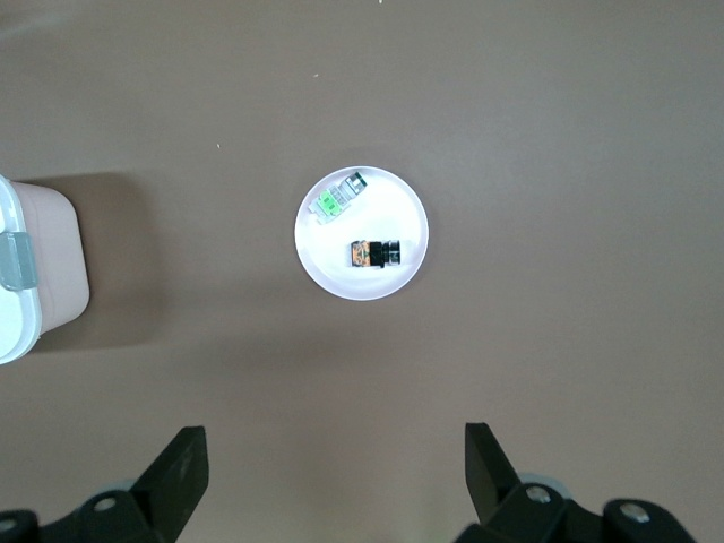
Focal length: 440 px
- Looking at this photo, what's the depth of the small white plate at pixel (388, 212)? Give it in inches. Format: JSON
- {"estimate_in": 24.1}
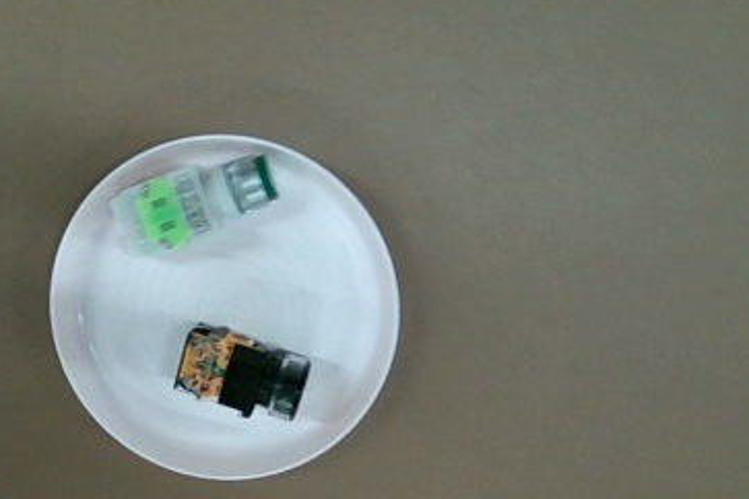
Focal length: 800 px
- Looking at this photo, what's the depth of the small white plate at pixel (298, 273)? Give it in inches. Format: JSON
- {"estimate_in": 16.7}
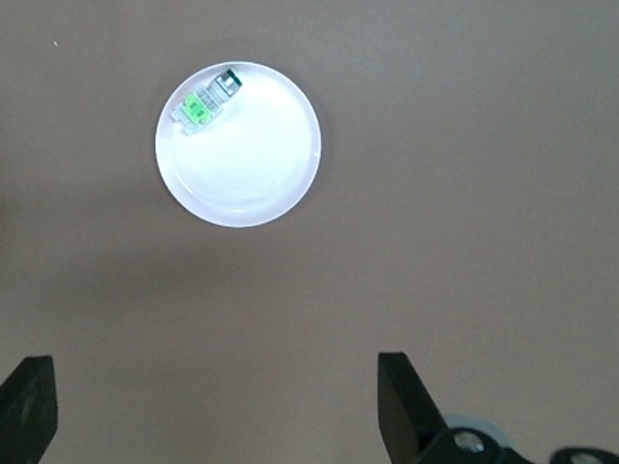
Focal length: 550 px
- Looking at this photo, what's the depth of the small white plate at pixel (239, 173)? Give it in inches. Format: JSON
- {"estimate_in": 24.7}
